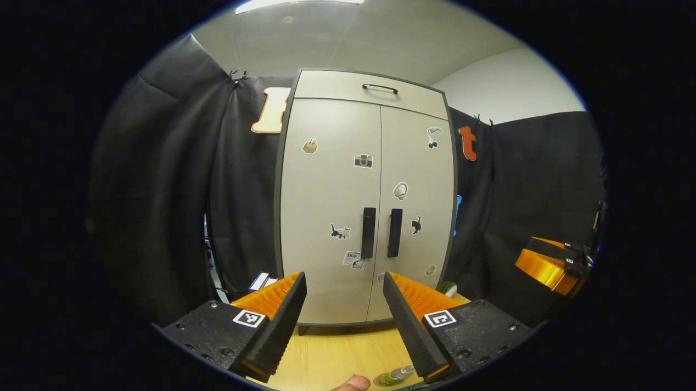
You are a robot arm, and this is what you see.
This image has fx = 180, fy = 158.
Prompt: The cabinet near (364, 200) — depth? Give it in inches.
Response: 17.2 inches

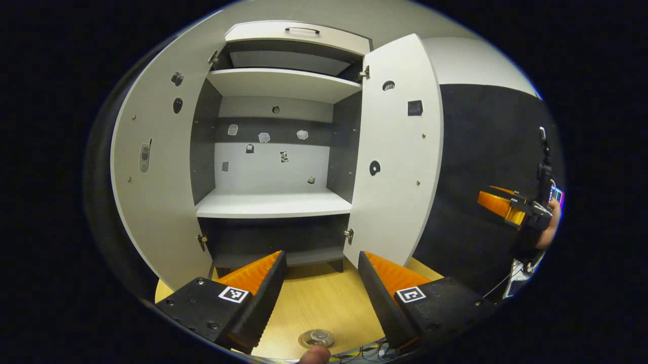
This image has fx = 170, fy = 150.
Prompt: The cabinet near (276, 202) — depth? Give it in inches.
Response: 18.8 inches

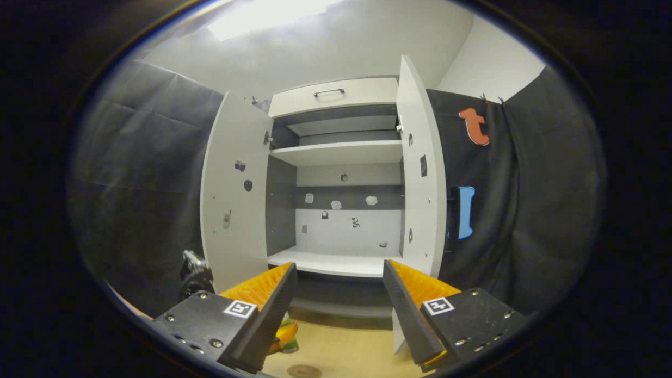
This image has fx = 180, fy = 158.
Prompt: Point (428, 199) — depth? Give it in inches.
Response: 10.2 inches

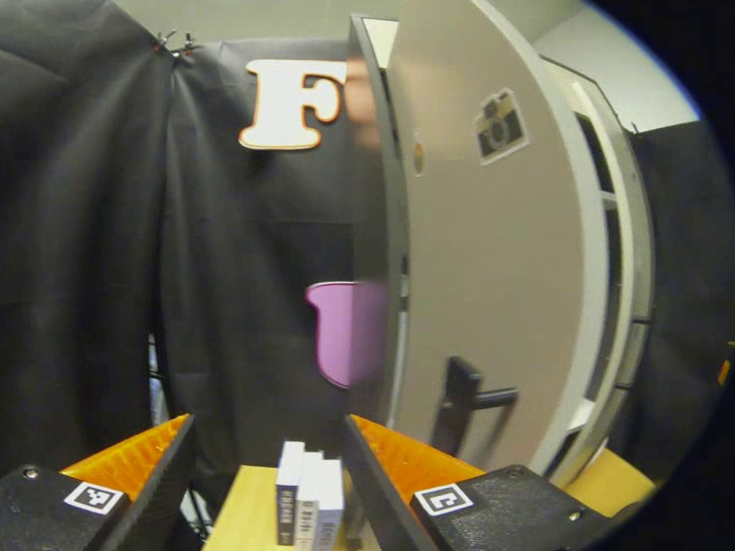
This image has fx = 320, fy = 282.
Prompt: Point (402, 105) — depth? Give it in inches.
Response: 13.0 inches

